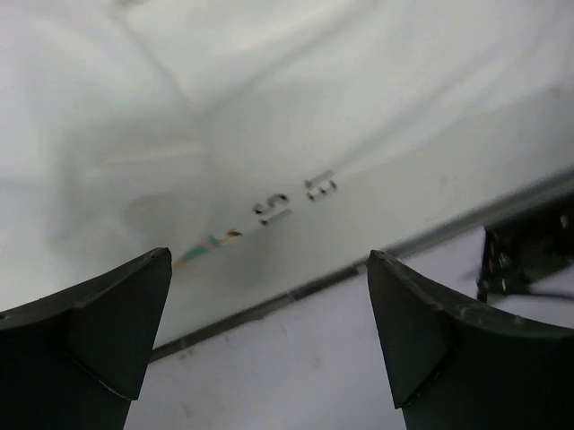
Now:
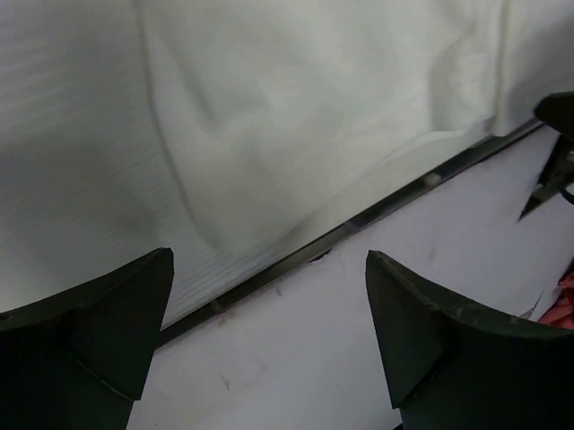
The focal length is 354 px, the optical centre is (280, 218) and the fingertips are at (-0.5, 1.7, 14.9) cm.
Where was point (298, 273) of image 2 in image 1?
[244, 328]
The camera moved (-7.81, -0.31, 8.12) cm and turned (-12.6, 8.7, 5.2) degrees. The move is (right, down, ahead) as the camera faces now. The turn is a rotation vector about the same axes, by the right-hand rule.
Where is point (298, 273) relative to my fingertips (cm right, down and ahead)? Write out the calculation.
In image 1: (244, 328)
Lens distortion: small
Corrected for the turn = (244, 328) rotated by (12.6, -8.7, -5.2) degrees = (198, 254)
Parallax in x = 198 − 298 = -100 px
Pixels from centre = 198 − 280 = -82 px
Depth = (focal length × move right − pixels from centre × move ahead) / parallax = (354 × (-7.81) − (-82) × 8.12) / (-100) = (-2764.74 − (-665.84)) / (-100) = -2098.9 / (-100) = 21.0 cm
Right of the camera = (x − centre x) × depth / focal length = (298 − 280) × 21.0 / 354 = 1.1 cm
Down from the camera = (y − centre y) × depth / focal length = (273 − 218) × 21.0 / 354 = 3.3 cm
From the fingertips = (right, down, depth) − fingertips = (1.1, 3.3, 21.0) − (-0.5, 1.7, 14.9) = (1.6, 1.6, 6.1) cm
Between the fingers? no
